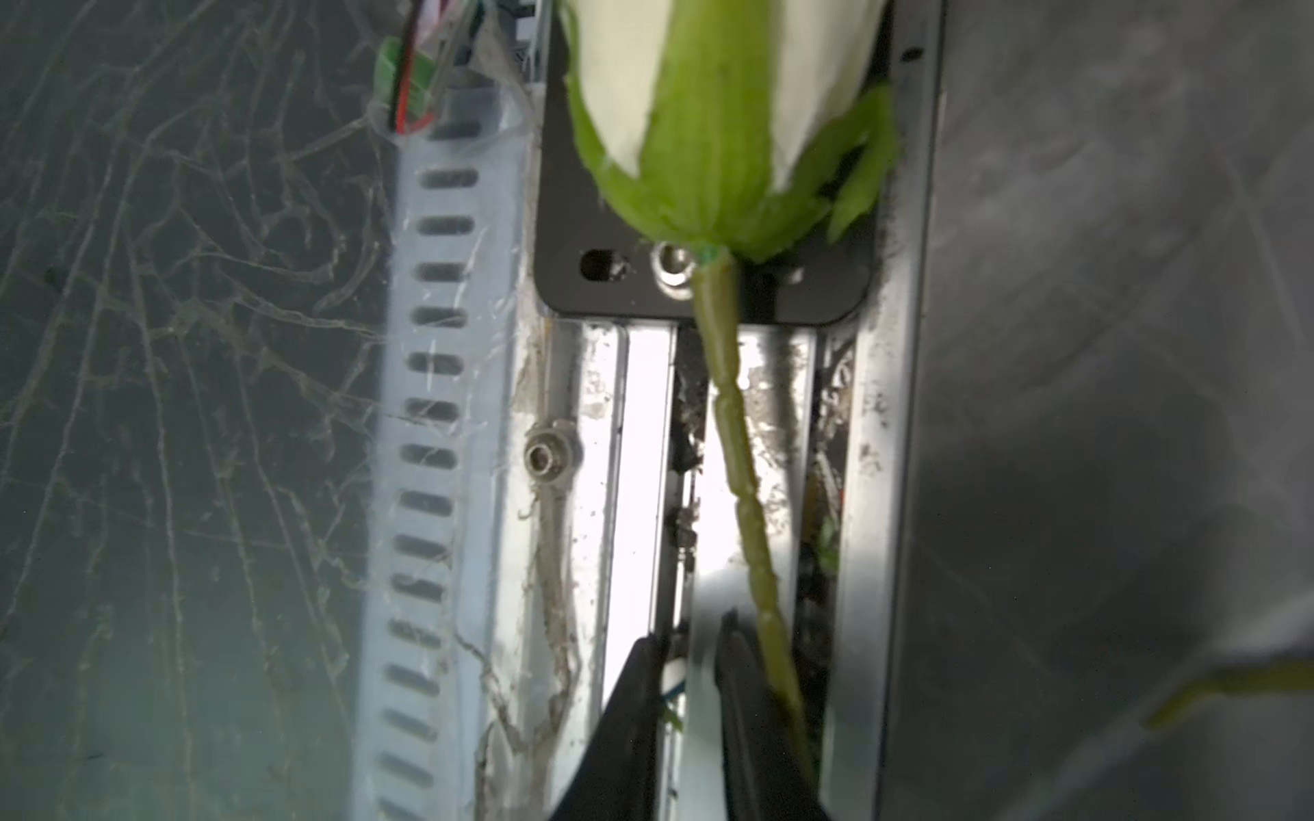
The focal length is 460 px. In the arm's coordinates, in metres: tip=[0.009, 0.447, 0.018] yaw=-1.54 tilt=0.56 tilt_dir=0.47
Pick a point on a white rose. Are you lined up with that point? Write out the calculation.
White rose: pixel (710, 107)
Going straight down, the gripper lands at: (687, 648)
Gap right in the picture: about 0.015 m
Gap up in the picture: about 0.083 m
Picture right, in the arm's axes = (cos(yaw), sin(yaw)) = (cos(-1.54), sin(-1.54)) = (0.031, -1.000)
Picture up, in the arm's axes = (-sin(yaw), cos(yaw)) = (1.000, 0.031)
Move = gap right * picture right + gap up * picture up = 0.015 * (0.031, -1.000) + 0.083 * (1.000, 0.031) = (0.083, -0.012) m
Target = tip + move = (0.009, 0.447) + (0.083, -0.012) = (0.092, 0.435) m
Distance to move = sqrt(0.083^2 + (-0.012)^2) = 0.084 m
Lined up (within 0.02 m)? 0.084 >= 0.02, so no
